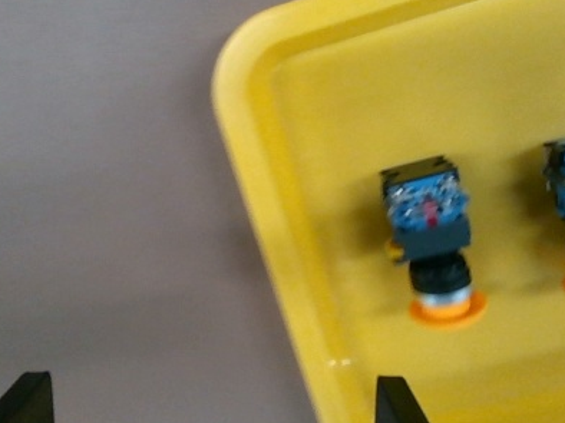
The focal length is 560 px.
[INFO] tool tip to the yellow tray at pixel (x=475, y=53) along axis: 11 cm
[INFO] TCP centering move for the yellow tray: Right: 11 cm / up: 11 cm
